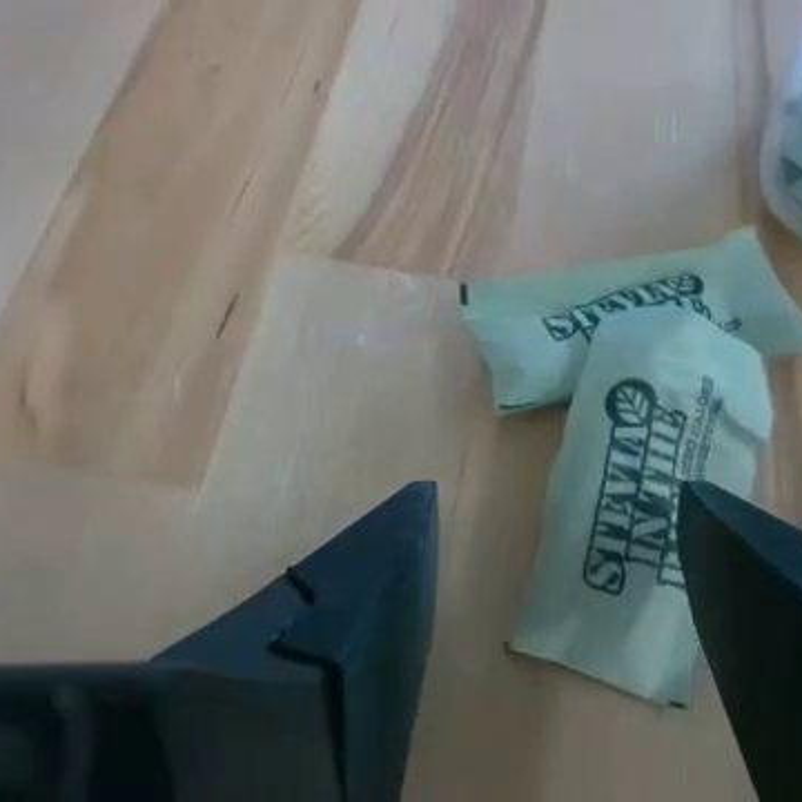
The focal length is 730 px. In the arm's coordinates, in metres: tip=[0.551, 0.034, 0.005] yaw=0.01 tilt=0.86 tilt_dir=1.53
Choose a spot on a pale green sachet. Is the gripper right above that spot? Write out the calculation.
Pale green sachet: pixel (671, 411)
Going straight down, the gripper lands at: (570, 529)
Error right in the image ≈ 0.017 m
Error up in the image ≈ 0.019 m
Image right, in the arm's axes = (cos(yaw), sin(yaw)) = (cos(0.01), sin(0.01)) = (1.000, 0.010)
Image up, in the arm's axes = (-sin(yaw), cos(yaw)) = (-0.010, 1.000)
Move = error right · image right + error up · image up = 0.017 · (1.000, 0.010) + 0.019 · (-0.010, 1.000) = (0.017, 0.019) m
Goal = tip + move = (0.551, 0.034) + (0.017, 0.019) = (0.568, 0.053) m
Length of the move = √(0.017² + 0.019²) = 0.025 m
Lined up (within 0.02 m)? 0.025 ≥ 0.02, so no
